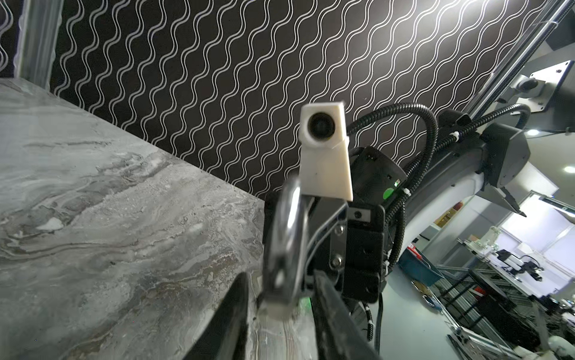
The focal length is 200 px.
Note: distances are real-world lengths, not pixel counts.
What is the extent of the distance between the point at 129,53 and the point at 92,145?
0.242 metres

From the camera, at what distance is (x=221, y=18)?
1.544ft

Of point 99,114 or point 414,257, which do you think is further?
point 414,257

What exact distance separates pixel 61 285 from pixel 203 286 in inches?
5.83

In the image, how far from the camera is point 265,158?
596 mm

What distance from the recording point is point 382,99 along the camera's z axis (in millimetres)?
553

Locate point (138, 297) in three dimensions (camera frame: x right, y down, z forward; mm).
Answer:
(-169, 142, 236)

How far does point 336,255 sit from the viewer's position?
5.82 inches

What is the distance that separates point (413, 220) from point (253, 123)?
42.4 cm

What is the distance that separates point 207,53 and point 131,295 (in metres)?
0.479

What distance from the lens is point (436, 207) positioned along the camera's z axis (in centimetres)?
29.9

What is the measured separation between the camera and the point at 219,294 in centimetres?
29.2

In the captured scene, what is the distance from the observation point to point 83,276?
0.224 metres

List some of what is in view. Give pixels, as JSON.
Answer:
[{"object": "silver shackle", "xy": [287, 230]}]

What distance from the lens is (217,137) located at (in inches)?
22.42

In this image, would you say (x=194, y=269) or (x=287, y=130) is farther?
(x=287, y=130)

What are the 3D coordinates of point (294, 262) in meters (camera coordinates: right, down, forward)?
(0.006, 0.042, 0.097)
